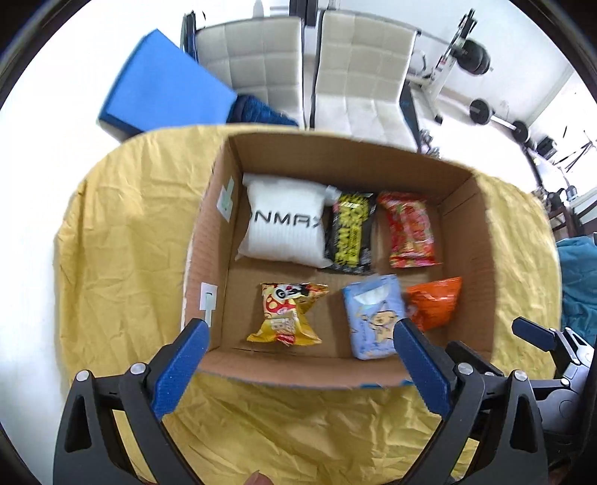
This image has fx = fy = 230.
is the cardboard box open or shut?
The cardboard box is open.
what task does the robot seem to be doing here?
It seems to be packing or picking snack packets in a cardboard box.
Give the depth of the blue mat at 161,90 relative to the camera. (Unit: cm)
38
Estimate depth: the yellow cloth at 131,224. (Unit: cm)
30
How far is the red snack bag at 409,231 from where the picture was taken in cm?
28
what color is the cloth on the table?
The cloth is a yellow-gold color.
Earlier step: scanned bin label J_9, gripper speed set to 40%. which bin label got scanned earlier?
J_9
